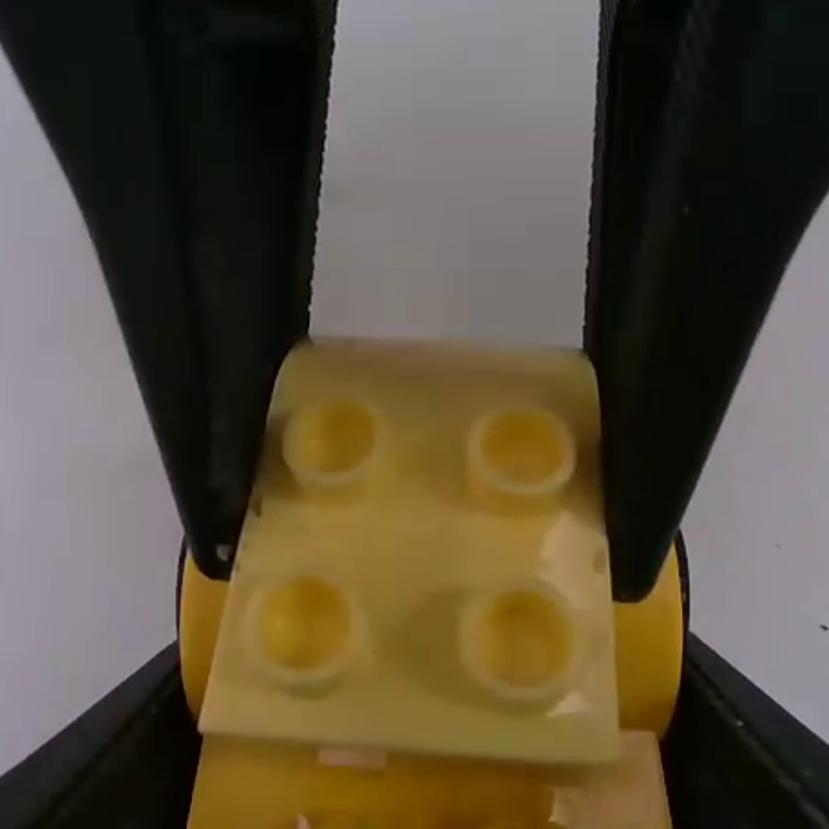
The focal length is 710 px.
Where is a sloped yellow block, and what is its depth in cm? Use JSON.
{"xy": [420, 594], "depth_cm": 6.2}
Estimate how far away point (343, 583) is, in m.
0.062
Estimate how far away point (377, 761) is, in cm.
6.2
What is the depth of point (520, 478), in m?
0.067
